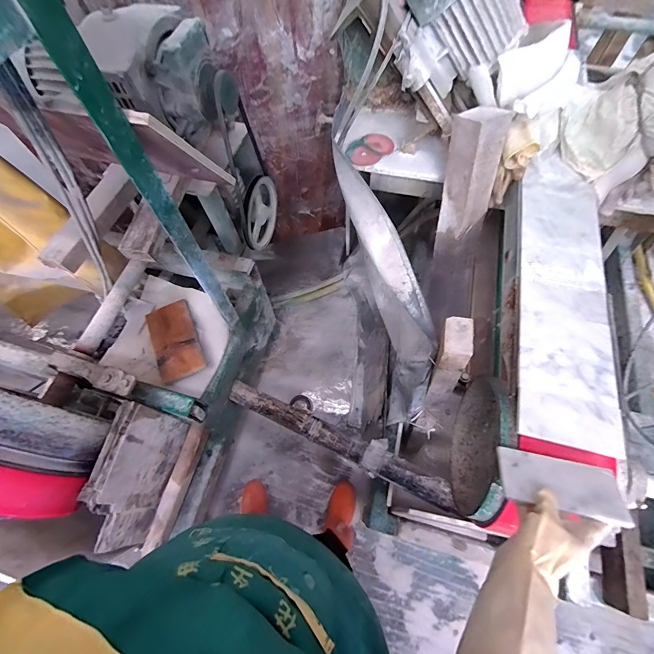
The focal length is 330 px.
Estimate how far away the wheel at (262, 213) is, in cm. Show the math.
Edge pixels: (260, 175), (260, 251)
True size ≈ 22.6 cm
Size in pixels = 251 - 175 = 76 px
Depth = focal length × true size / size in pixels = 330 × 22.6 / 76 = 98.1 cm
